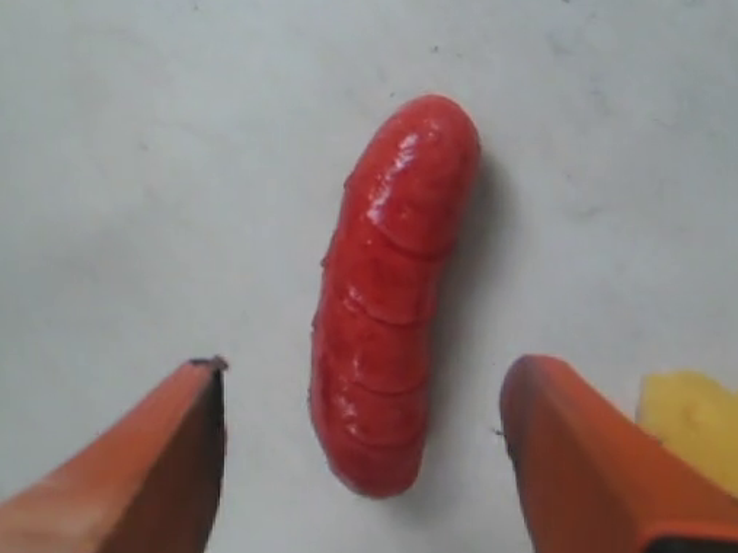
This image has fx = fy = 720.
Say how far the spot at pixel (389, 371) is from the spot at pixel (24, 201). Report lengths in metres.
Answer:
Around 0.111 metres, point to point.
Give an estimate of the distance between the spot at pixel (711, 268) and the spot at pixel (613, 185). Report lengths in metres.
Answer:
Around 0.029 metres, point to point.
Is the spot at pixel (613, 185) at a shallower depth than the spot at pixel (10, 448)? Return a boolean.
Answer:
true
